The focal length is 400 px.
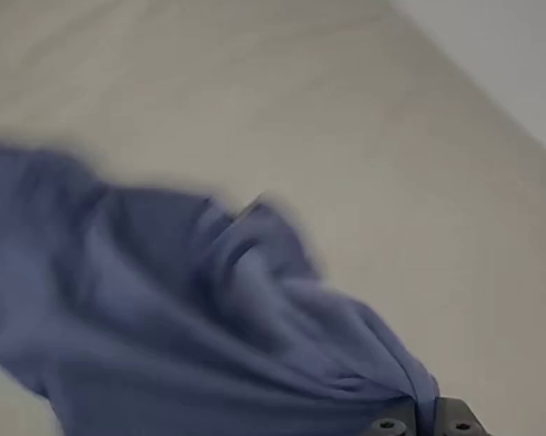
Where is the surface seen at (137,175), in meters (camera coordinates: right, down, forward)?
(-0.104, -0.031, 0.300)

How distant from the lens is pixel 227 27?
1.480 feet

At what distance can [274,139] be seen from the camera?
0.39 m

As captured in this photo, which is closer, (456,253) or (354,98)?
(456,253)

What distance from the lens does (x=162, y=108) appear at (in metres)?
0.34

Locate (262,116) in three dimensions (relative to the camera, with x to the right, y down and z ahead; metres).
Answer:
(-0.013, -0.099, 0.393)

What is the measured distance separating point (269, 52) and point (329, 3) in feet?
0.91

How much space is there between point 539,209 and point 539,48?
55.9cm

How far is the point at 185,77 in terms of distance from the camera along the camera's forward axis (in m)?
0.38

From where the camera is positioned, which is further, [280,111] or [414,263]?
[280,111]

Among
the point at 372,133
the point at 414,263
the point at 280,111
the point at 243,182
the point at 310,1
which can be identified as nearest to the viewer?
the point at 243,182

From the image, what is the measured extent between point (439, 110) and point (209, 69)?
1.337ft

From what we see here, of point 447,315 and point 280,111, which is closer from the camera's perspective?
point 447,315

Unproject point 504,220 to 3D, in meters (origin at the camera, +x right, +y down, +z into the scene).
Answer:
(0.333, 0.002, 0.514)

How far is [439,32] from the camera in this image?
0.96 m

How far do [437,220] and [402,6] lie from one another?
79.3cm

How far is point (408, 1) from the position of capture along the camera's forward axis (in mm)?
972

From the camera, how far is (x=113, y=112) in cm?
31.9

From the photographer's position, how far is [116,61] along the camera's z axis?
1.138 ft

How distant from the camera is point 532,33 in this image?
0.83 m

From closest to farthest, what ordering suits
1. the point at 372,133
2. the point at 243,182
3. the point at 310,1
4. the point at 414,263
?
the point at 243,182 < the point at 414,263 < the point at 372,133 < the point at 310,1

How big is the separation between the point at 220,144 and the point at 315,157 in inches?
3.90

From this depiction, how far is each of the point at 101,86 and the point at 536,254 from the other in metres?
0.60
